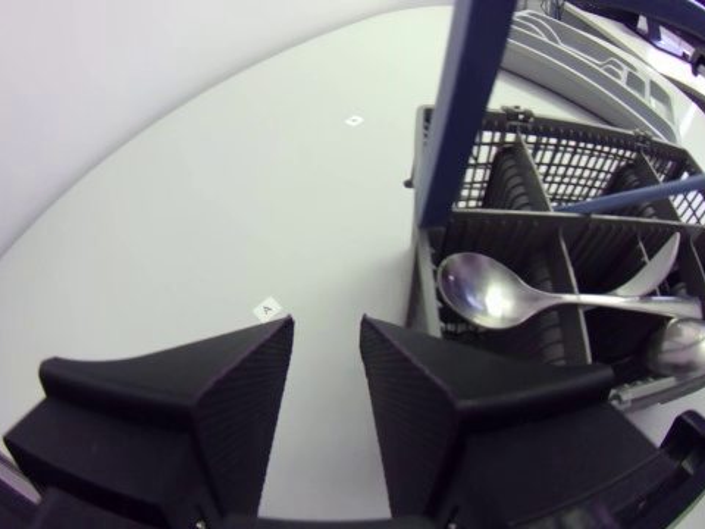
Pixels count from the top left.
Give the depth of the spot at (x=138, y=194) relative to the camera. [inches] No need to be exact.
Approximately 13in.

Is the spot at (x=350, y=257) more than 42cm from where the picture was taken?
no

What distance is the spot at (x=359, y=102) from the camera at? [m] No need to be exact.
0.37m or so.

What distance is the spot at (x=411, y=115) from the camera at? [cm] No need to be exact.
About 35cm.

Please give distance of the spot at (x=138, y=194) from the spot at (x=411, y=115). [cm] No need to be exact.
About 33cm.

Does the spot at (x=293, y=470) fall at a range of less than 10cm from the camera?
no

